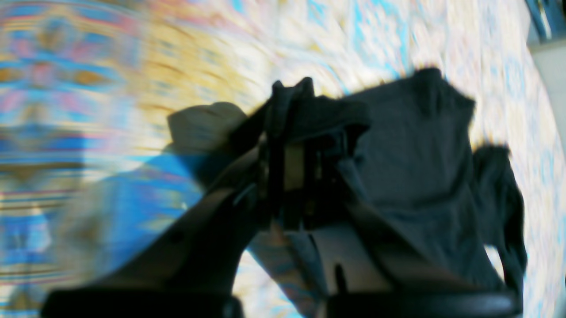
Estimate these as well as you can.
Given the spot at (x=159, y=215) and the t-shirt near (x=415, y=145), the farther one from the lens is the t-shirt near (x=415, y=145).
